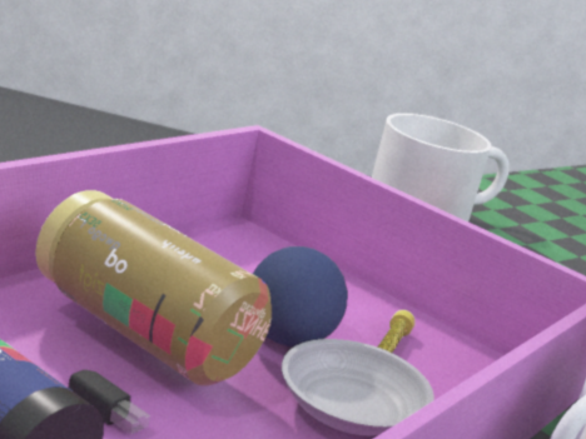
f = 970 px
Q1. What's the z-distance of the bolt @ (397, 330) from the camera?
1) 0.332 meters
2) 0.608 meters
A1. 2

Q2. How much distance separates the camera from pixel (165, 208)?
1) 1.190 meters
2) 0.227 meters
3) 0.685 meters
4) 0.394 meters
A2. 3

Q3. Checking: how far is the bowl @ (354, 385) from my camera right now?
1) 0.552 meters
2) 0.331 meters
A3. 1

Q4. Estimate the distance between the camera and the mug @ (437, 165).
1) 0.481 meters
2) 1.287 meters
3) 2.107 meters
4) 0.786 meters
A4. 4

